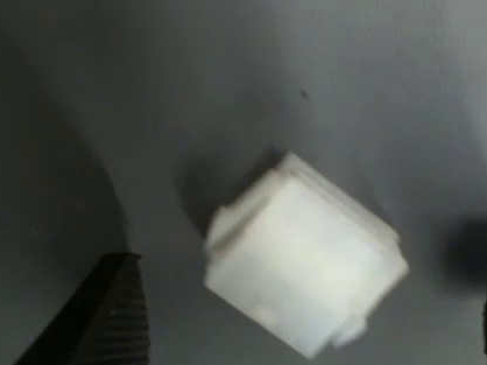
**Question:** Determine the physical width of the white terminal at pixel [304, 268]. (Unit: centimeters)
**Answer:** Close to 3 cm.

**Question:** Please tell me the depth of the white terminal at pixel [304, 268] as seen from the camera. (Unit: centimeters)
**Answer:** Roughly 12 cm.

